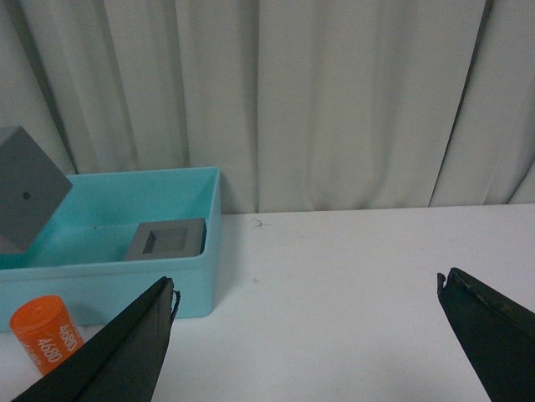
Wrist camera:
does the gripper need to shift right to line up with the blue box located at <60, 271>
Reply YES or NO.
NO
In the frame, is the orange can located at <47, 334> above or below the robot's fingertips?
The orange can located at <47, 334> appears below the robot's fingertips in the frame.
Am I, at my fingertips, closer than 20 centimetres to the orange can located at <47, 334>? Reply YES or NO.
NO
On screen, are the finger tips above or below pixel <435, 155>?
In the 2D image, the finger tips are below pixel <435, 155>.
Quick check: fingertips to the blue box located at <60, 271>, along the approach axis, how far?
That'd be 18.9 centimetres.
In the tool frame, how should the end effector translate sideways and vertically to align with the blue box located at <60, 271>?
Shift 22.7 centimetres to the left and 16.5 centimetres down.
